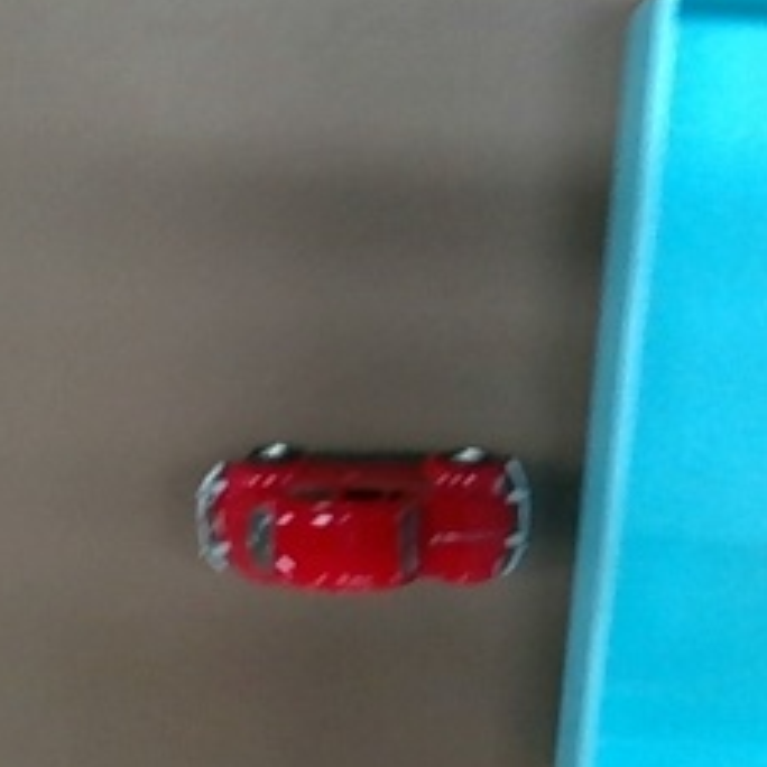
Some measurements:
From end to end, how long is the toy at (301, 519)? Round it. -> 5 inches
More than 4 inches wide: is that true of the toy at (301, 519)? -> no
